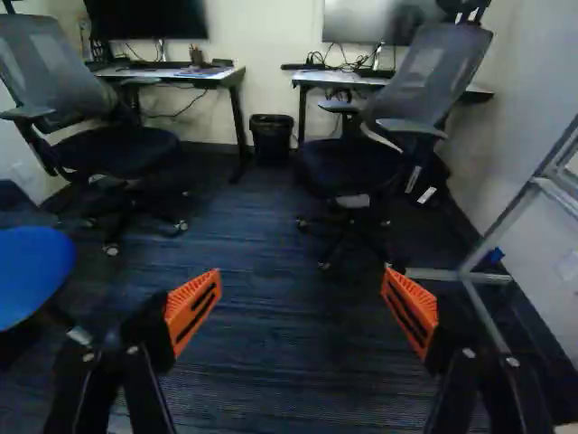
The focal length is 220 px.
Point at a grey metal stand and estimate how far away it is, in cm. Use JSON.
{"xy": [488, 245], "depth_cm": 90.7}
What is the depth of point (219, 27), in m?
1.573
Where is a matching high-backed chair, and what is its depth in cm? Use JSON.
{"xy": [420, 81], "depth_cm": 84.7}
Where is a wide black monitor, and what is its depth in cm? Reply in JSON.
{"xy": [150, 18], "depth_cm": 142.1}
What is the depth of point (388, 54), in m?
1.574
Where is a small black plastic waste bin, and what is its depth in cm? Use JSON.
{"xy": [273, 137], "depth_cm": 186.5}
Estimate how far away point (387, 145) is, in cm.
110.9
